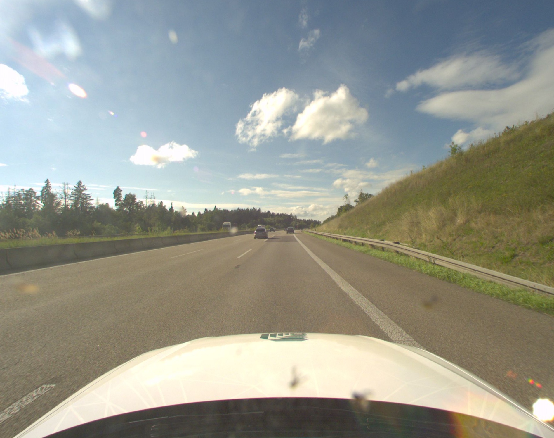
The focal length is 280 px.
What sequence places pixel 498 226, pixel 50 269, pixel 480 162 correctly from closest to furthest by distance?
pixel 50 269 → pixel 498 226 → pixel 480 162

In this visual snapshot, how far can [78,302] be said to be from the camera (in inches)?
235

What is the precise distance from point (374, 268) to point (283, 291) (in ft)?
16.0

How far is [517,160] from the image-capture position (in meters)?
18.3

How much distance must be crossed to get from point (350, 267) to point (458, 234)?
24.4ft

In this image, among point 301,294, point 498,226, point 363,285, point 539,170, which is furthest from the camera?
point 539,170

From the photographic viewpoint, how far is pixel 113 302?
235 inches

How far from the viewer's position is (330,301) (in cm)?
579

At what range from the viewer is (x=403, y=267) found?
10.4 m

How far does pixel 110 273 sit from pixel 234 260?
5.28 m

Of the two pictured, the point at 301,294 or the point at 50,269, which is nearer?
the point at 301,294

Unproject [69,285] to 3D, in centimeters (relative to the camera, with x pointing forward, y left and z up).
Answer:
(773, 566, -180)

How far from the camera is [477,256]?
11121mm

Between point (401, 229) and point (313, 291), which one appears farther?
point (401, 229)

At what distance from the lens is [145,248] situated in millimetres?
21876

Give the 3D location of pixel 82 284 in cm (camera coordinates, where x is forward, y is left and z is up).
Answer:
(786, 540, -180)

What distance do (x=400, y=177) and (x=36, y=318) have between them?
4191 cm

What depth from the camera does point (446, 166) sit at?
30.0 m

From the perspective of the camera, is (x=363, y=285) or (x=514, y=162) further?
(x=514, y=162)

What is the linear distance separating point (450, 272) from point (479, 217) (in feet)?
26.7

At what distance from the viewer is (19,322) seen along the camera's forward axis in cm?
475

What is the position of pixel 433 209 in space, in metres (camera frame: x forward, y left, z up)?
(17.20, -9.51, 0.53)

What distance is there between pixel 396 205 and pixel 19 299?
1234 inches
